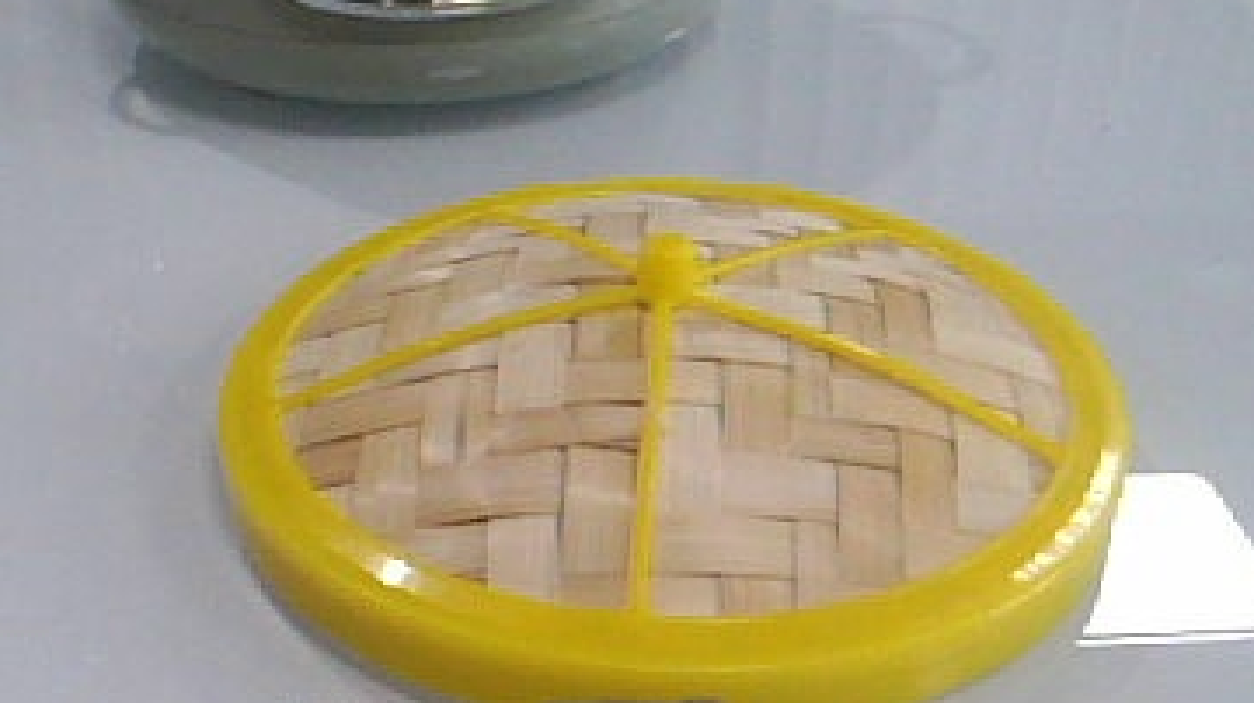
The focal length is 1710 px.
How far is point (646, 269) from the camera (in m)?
0.417
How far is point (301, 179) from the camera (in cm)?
57.3
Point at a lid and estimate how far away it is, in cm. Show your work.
Pixel: (764, 450)
Opposite edges: (220, 413), (1116, 489)
Apparent span = sqrt((1116 - 220)^2 + (489 - 413)^2) = 899 px
True span ≈ 20.7 cm
Depth = focal length * true span / apparent span = 1710 * 20.7 / 899 = 39.4 cm
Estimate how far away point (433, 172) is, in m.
0.577
